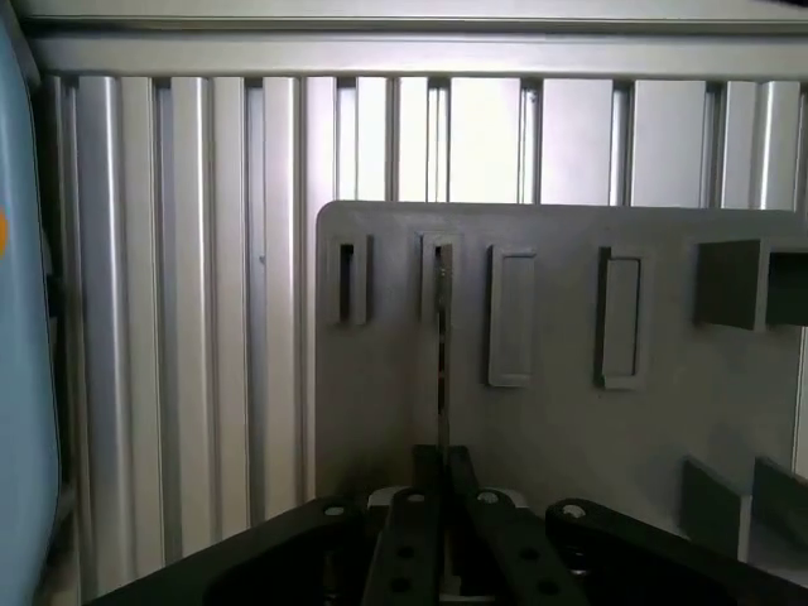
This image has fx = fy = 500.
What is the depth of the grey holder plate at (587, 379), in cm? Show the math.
True size ≈ 20.9 cm
Edges: (317, 359), (797, 372)
Size in the image = √((797 − 317)² + (372 − 359)²) = 480 px
Depth = focal length × true size / size in the image = 500 × 20.9 / 480 = 21.8 cm
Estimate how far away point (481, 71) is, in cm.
21.1
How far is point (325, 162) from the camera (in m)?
0.215
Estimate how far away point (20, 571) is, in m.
0.191
